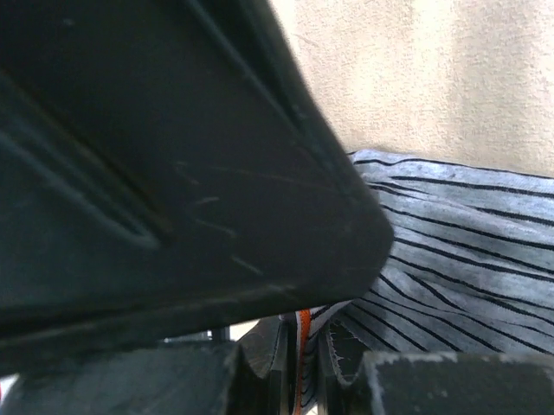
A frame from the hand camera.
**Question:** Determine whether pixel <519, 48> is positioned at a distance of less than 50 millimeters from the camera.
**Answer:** Nope.

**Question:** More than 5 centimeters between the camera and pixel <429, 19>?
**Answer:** Yep.

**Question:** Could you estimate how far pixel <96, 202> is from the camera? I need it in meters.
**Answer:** 0.037 meters, roughly.

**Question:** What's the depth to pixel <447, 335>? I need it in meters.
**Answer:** Maybe 0.108 meters.

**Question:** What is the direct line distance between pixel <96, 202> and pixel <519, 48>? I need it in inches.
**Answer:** I get 4.2 inches.

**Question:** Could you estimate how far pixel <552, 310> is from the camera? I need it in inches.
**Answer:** Close to 3.3 inches.

